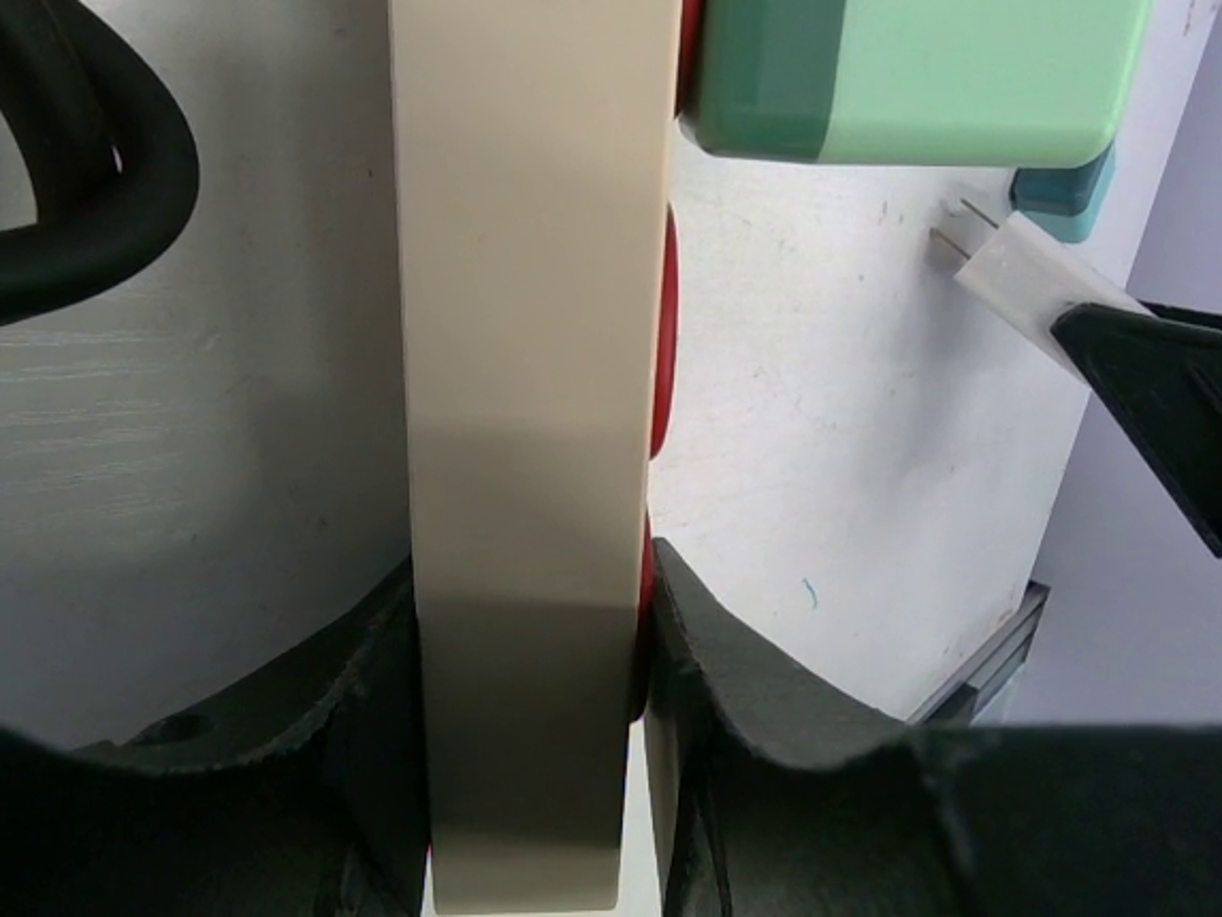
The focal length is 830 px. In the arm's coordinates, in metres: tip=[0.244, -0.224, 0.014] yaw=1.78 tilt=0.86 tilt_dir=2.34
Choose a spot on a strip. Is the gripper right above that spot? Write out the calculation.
Strip: pixel (527, 320)
Where the gripper would land: (491, 515)
Error right in the image: about -0.027 m, ignoring height (the point only appears right of the landing spot because of the viewpoint)
Error up in the image: about 0.055 m
Image right, in the arm's axes = (cos(yaw), sin(yaw)) = (cos(1.78), sin(1.78)) = (-0.208, 0.978)
Image up, in the arm's axes = (-sin(yaw), cos(yaw)) = (-0.978, -0.208)
Move = error right * image right + error up * image up = -0.027 * (-0.208, 0.978) + 0.055 * (-0.978, -0.208) = (-0.048, -0.038) m
Target = tip + move = (0.244, -0.224) + (-0.048, -0.038) = (0.196, -0.262) m
Distance to move = sqrt((-0.048)^2 + (-0.038)^2) = 0.061 m
Lined up (within 0.02 m)? 0.061 >= 0.02, so no
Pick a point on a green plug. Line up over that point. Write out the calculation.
Green plug: pixel (922, 22)
Where the gripper would land: (491, 515)
Error right in the image: about 0.010 m
Error up in the image: about 0.086 m
Image right, in the arm's axes = (cos(yaw), sin(yaw)) = (cos(1.78), sin(1.78)) = (-0.208, 0.978)
Image up, in the arm's axes = (-sin(yaw), cos(yaw)) = (-0.978, -0.208)
Move = error right * image right + error up * image up = 0.010 * (-0.208, 0.978) + 0.086 * (-0.978, -0.208) = (-0.086, -0.008) m
Target = tip + move = (0.244, -0.224) + (-0.086, -0.008) = (0.158, -0.232) m
Distance to move = sqrt((-0.086)^2 + (-0.008)^2) = 0.086 m
Already lined up (within 0.02 m)? 0.086 >= 0.02, so no
